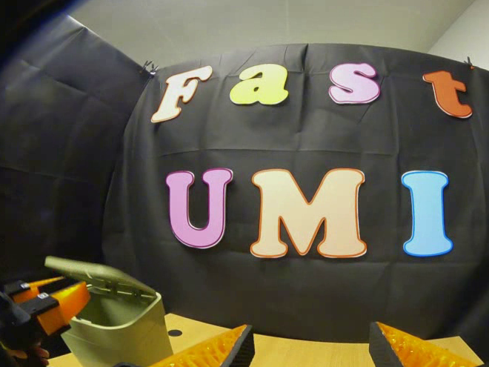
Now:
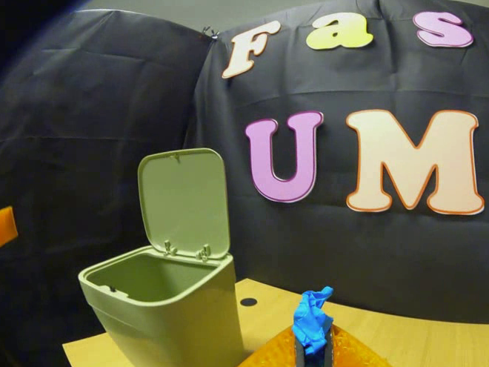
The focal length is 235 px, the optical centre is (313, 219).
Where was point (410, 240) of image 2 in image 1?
[306, 279]
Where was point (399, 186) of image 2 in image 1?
[293, 236]
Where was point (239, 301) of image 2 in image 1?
[168, 332]
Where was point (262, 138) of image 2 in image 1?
[180, 189]
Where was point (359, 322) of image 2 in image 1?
[272, 346]
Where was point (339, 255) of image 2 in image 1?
[248, 293]
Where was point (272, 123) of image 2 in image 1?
[189, 175]
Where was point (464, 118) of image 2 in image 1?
[352, 175]
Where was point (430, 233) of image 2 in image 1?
[322, 273]
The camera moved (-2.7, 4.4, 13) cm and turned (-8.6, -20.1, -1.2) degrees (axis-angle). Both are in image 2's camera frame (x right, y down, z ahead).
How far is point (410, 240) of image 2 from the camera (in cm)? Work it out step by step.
In image 1: (306, 279)
Lens distortion: too large to triangulate
Depth ~ 55.3 cm
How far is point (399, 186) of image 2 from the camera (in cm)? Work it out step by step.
In image 1: (293, 236)
Lens distortion: too large to triangulate
Depth ~ 55.2 cm
